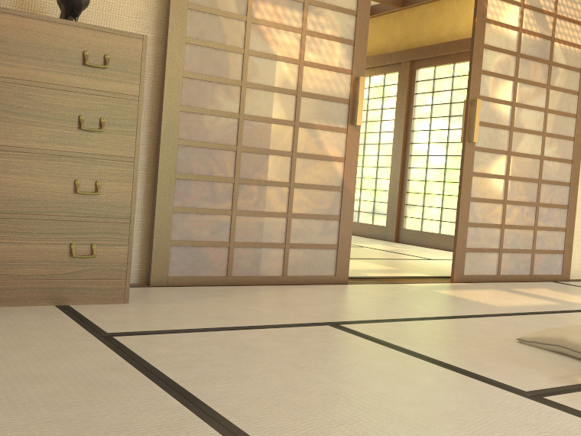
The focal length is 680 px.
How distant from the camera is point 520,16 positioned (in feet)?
16.3

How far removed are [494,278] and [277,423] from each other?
371 cm

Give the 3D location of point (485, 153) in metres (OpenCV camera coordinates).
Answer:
(1.39, -0.46, 4.89)

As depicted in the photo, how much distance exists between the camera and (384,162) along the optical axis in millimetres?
8701

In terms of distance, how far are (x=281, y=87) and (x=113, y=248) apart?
1.50 metres

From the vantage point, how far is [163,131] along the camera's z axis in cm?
354

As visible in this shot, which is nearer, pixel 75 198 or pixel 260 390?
pixel 260 390

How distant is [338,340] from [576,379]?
85 centimetres

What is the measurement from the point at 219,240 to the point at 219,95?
803mm

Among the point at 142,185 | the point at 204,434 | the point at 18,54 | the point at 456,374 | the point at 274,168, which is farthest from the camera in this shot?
the point at 274,168

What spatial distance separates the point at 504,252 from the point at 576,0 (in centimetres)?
207

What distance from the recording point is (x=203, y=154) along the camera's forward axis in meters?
3.69

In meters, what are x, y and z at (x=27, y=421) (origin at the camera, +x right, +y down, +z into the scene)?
(-0.59, 0.46, 1.53)

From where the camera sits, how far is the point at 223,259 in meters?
3.81

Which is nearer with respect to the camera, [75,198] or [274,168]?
[75,198]

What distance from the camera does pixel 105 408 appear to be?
5.42 ft

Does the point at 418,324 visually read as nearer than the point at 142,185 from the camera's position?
Yes

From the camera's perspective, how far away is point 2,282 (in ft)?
8.91

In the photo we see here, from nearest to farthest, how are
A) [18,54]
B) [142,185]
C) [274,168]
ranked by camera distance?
1. [18,54]
2. [142,185]
3. [274,168]

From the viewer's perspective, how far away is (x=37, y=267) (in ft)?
9.14

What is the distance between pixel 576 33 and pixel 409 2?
3281mm

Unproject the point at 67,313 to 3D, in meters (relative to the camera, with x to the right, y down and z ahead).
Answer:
(-0.89, 0.38, 2.69)

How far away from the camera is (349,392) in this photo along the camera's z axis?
1.96 m
